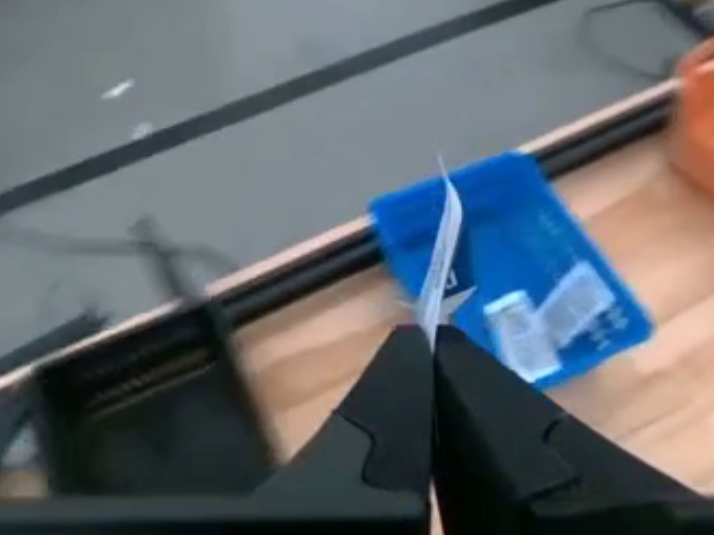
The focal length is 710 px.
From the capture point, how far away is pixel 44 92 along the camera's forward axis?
180.8 centimetres

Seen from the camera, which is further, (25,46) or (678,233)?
(25,46)

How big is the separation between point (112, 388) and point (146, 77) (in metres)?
1.568

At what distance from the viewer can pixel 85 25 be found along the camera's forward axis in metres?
1.948

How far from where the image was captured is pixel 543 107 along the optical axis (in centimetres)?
171.9

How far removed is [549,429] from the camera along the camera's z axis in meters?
0.071

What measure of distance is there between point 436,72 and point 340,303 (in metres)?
1.447

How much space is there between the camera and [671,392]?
0.427 meters

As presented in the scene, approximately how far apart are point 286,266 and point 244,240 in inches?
42.55

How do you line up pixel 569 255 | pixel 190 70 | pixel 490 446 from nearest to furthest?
pixel 490 446 < pixel 569 255 < pixel 190 70

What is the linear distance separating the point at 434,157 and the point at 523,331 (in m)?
1.231

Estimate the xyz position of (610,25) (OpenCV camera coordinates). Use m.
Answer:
(0.693, -0.663, 1.885)

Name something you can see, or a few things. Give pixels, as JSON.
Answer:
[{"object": "packet", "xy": [432, 296]}]

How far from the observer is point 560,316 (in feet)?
1.443

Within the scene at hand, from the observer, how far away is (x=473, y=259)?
0.479 metres

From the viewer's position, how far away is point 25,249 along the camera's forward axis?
153.4 cm

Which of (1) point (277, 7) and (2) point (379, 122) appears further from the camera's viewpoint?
(1) point (277, 7)

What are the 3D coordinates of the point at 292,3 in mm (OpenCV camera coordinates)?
(-182, -752, 1974)
